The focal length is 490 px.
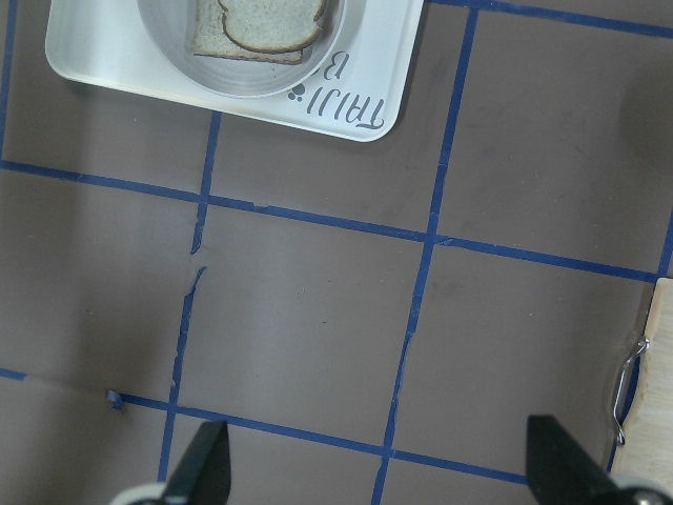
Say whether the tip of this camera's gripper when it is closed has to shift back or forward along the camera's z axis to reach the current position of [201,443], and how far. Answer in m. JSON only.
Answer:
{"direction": "back", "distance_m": 0.031}

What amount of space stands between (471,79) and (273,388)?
0.388 metres

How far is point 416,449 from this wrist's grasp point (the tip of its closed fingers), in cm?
41.4

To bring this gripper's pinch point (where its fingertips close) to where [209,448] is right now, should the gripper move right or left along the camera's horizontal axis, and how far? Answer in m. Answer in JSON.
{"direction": "left", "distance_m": 0.045}

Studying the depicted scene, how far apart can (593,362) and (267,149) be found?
409 mm

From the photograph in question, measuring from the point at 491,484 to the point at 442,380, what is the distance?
0.421 feet

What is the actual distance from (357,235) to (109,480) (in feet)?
1.330

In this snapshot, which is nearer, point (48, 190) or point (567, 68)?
point (567, 68)

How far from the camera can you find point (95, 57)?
20.52 inches

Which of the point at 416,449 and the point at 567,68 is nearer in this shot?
the point at 567,68

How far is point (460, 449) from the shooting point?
20.95 inches

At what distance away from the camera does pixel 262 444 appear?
548mm

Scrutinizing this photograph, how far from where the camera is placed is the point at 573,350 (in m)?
0.513

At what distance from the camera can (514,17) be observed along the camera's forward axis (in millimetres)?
488

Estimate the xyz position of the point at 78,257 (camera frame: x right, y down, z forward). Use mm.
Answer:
(-289, 5, 543)

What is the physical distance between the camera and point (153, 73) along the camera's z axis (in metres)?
0.518

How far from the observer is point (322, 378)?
0.536 metres

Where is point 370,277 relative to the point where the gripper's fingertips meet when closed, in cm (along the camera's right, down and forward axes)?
(2.2, -3.1, 36.2)

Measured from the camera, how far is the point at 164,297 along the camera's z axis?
1.765 ft

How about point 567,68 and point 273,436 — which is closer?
point 567,68

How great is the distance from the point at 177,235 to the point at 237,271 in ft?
0.251

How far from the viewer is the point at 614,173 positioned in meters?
0.494

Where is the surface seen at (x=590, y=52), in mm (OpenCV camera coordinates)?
(251, -200, 485)

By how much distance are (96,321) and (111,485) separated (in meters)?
0.195

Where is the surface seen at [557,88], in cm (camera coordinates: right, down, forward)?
(22.0, -16.5, 49.1)
